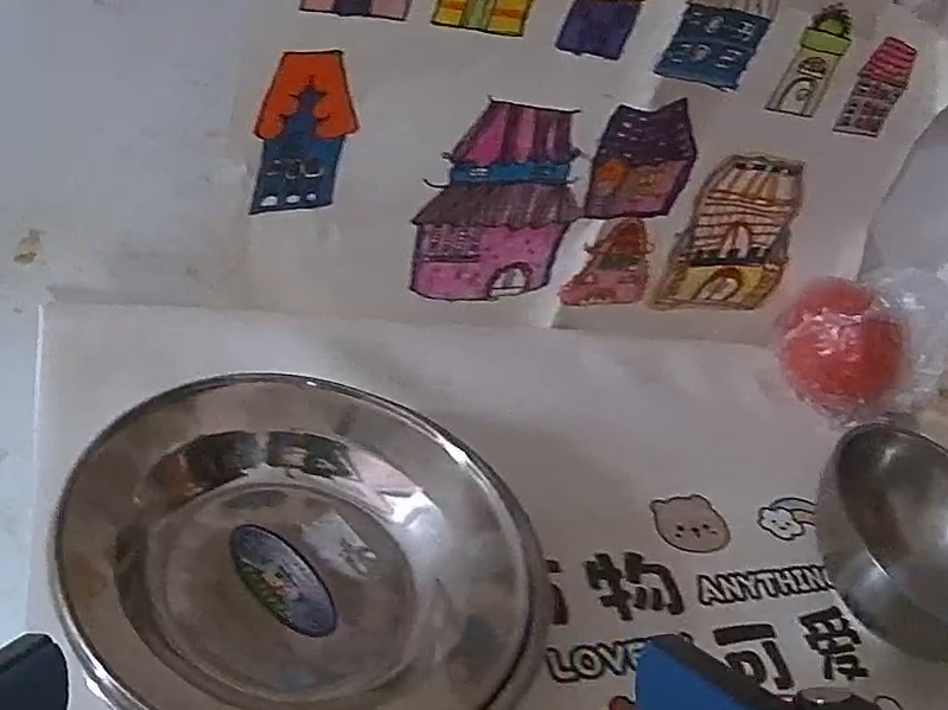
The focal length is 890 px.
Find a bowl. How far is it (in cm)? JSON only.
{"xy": [298, 584], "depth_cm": 30.2}
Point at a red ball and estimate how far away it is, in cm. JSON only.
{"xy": [839, 344], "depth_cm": 41.8}
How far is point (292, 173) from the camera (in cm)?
37.7
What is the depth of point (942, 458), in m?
0.36
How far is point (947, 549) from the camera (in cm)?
34.7
